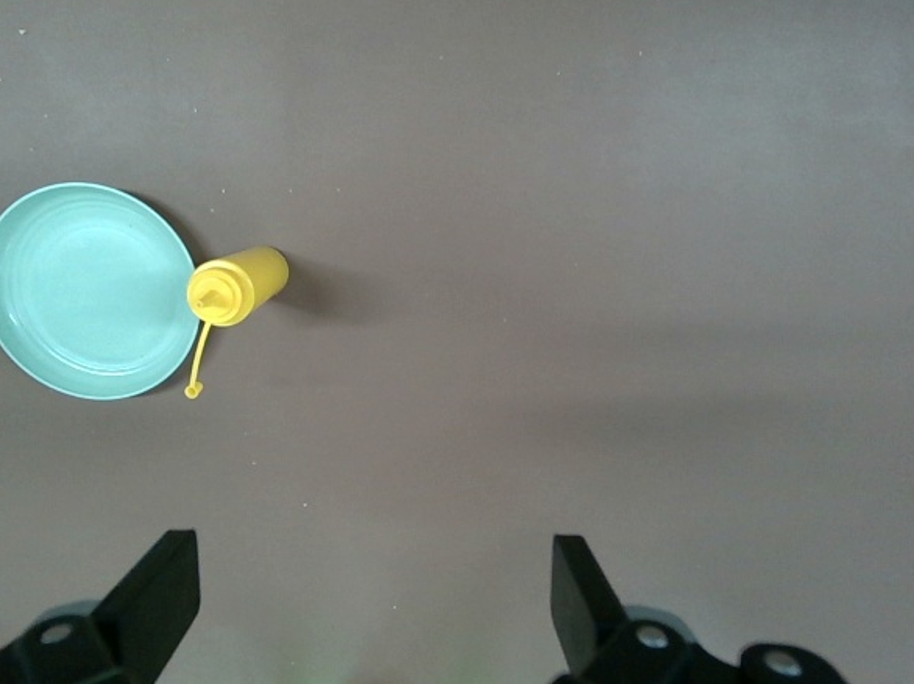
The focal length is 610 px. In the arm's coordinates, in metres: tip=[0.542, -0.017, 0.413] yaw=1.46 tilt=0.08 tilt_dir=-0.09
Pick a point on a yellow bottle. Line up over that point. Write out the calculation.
Yellow bottle: pixel (231, 285)
Spot straight below the gripper: (403, 305)
Offset right in the image ≈ -0.116 m
Offset up in the image ≈ 0.039 m
Image right, in the arm's axes = (cos(yaw), sin(yaw)) = (cos(1.46), sin(1.46)) = (0.111, 0.994)
Image up, in the arm's axes = (-sin(yaw), cos(yaw)) = (-0.994, 0.111)
Move = offset right × image right + offset up × image up = -0.116 × (0.111, 0.994) + 0.039 × (-0.994, 0.111) = (-0.052, -0.111) m
New position = tip + move = (0.542, -0.017) + (-0.052, -0.111) = (0.490, -0.128) m
Distance to move = √((-0.052)² + (-0.111)²) = 0.123 m
Lined up before moving (within 0.02 m)? 0.123 ≥ 0.02, so no
